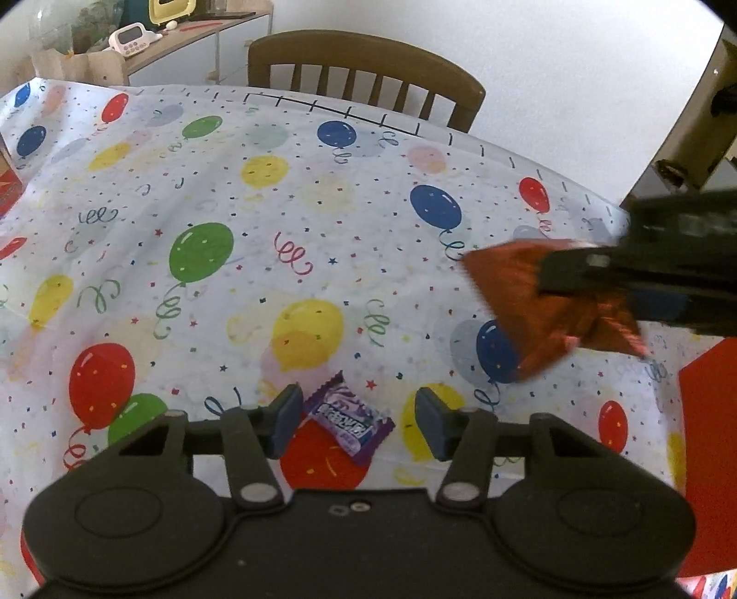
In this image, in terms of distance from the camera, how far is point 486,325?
0.210m

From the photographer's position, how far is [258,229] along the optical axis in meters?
0.220

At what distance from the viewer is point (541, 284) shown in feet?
0.433

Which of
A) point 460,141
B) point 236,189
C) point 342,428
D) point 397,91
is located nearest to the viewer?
point 342,428

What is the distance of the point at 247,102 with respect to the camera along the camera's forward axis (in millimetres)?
312

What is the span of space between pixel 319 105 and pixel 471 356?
30.4 cm

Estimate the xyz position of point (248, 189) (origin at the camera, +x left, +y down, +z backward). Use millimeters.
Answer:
(87, -94, -240)

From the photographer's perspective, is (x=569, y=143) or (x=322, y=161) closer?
(x=322, y=161)

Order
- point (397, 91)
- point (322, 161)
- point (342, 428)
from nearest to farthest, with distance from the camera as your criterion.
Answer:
point (342, 428)
point (322, 161)
point (397, 91)

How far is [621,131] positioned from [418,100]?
0.745m

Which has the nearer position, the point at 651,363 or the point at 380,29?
the point at 651,363

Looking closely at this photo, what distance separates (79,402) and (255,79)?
64.1cm

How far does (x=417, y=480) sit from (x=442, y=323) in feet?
0.310

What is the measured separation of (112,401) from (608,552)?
20.2cm

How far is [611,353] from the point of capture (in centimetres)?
21.9

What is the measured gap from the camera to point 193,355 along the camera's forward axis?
0.166 m

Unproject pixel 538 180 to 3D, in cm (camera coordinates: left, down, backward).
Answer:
(-19.7, -14.9, -32.8)

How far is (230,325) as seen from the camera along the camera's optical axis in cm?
18.0

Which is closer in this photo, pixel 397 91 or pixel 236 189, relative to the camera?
pixel 236 189

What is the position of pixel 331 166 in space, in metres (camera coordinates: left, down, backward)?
(0.026, -0.124, -0.271)

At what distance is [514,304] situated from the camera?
0.488 feet

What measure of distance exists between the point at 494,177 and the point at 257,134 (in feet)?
0.776

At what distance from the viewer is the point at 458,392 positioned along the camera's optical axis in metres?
0.182
